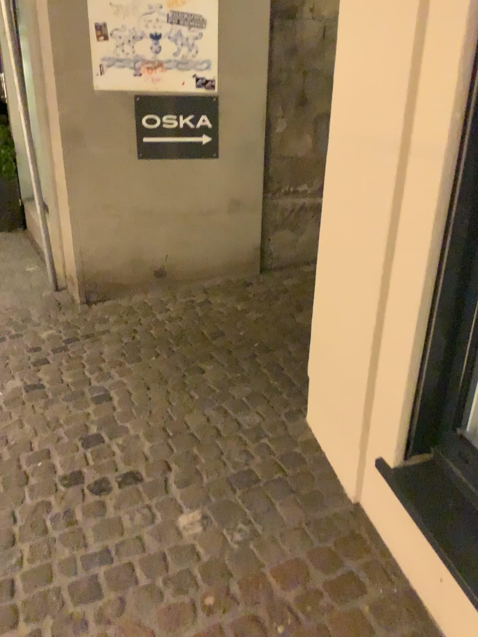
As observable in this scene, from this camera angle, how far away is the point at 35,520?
177 cm

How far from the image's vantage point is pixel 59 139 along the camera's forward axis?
356cm

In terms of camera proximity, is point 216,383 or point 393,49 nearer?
point 393,49

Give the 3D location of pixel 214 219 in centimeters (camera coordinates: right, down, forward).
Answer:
(-18, -68, 385)

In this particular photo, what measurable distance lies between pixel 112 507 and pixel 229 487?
42 centimetres

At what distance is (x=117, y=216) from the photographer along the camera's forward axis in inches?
144

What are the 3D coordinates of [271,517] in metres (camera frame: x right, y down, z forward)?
(0.11, 0.70, 1.77)

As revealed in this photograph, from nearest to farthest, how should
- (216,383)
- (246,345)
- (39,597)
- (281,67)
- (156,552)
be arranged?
(39,597) < (156,552) < (216,383) < (246,345) < (281,67)

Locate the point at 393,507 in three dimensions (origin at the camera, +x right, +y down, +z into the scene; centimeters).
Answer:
(46, 59, 156)

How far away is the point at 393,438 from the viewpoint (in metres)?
1.55

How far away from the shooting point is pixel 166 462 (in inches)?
80.7

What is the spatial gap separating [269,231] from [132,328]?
4.57ft

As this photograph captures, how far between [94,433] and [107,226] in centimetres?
183

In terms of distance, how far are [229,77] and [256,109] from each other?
0.28 meters

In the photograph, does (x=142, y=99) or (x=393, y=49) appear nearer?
(x=393, y=49)

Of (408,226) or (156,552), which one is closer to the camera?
(408,226)

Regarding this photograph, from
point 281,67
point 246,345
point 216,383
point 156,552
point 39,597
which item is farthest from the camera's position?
point 281,67

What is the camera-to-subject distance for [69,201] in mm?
3518

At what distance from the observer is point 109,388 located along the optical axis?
8.57 ft

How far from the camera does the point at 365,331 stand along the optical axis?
162 centimetres

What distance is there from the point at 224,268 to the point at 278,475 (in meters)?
2.27

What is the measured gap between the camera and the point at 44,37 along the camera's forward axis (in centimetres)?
343

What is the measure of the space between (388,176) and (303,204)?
105 inches
